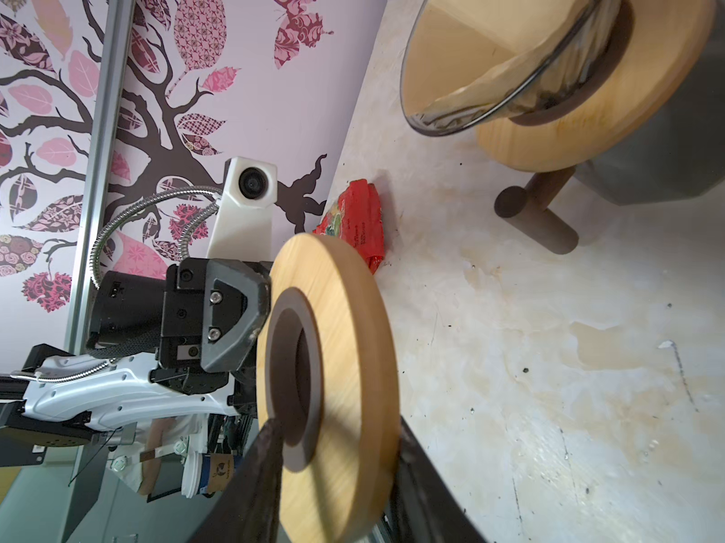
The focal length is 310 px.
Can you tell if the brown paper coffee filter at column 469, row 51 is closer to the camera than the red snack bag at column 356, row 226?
Yes

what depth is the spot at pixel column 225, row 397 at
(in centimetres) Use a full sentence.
From the lens, the spot at pixel column 225, row 397 is about 41.6 cm away.

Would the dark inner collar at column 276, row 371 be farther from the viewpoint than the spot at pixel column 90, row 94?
No

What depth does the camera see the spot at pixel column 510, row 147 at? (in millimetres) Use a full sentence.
The estimated depth of the spot at pixel column 510, row 147 from the camera is 179 mm.

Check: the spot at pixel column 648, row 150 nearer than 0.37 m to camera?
Yes

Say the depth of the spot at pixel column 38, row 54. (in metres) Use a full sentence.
The range from the camera to the spot at pixel column 38, row 54 is 0.436 m.

